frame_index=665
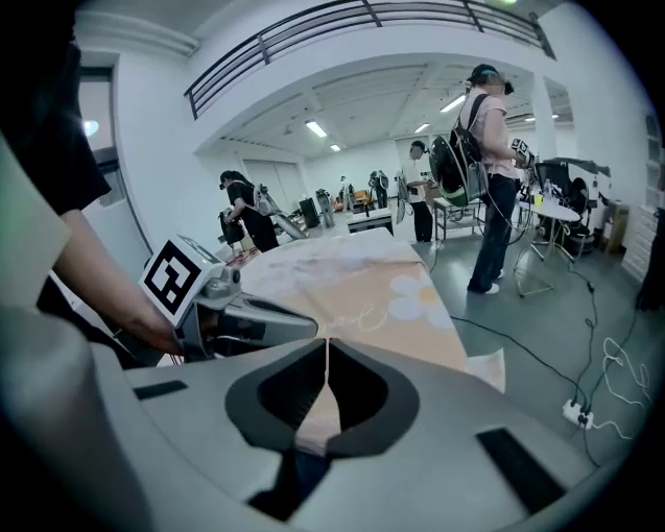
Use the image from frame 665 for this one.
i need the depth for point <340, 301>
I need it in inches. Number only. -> 13.7
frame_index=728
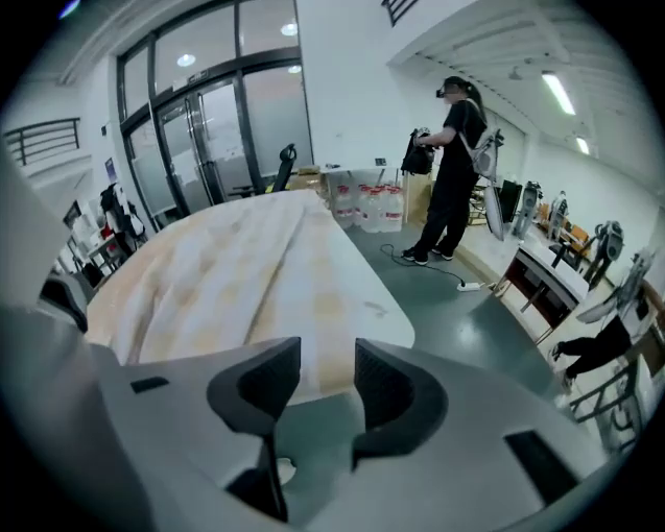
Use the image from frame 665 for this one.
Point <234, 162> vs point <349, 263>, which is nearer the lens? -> point <349, 263>
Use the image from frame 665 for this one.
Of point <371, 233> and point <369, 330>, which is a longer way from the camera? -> point <371, 233>
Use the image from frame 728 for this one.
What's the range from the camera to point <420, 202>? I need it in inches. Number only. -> 104.3
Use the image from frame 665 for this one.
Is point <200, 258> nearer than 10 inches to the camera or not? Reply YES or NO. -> YES
